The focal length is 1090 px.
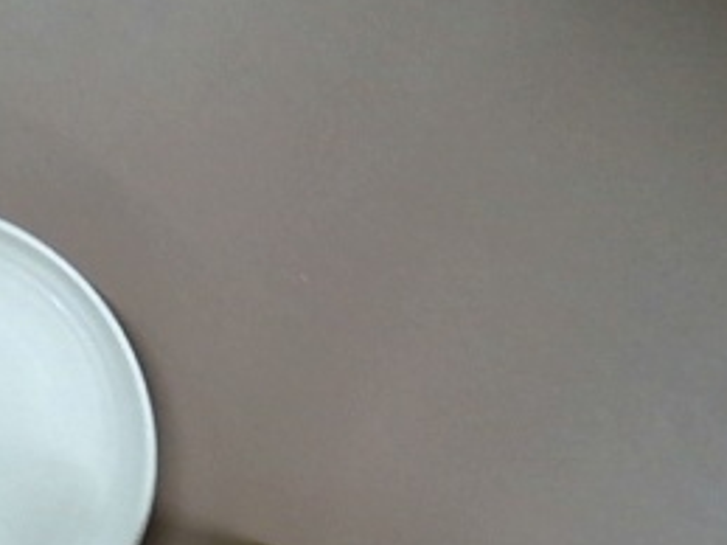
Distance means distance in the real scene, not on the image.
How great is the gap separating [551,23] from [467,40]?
3.3 cm

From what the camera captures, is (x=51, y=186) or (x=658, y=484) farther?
(x=658, y=484)

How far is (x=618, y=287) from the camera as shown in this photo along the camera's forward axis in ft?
1.511

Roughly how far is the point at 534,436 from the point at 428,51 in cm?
16.1

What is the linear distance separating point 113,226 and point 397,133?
0.119 meters

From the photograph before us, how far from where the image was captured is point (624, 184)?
0.459 metres

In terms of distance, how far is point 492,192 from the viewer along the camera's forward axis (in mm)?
453

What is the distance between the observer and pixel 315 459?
0.450m

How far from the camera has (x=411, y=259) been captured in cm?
45.1

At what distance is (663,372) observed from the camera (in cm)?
46.4

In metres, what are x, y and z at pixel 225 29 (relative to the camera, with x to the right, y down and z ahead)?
(-0.056, -0.096, 0.439)

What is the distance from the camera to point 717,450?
468 mm

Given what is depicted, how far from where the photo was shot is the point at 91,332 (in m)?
0.422

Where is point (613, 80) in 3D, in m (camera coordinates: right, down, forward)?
(0.095, -0.074, 0.457)

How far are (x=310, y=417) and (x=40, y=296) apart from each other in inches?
4.75

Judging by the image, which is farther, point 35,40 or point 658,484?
point 658,484

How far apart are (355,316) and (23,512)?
0.160m

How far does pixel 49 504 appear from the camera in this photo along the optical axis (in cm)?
43.1

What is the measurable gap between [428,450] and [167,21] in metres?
0.203

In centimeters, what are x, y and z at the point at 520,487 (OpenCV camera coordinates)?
(6.4, 8.9, 45.9)
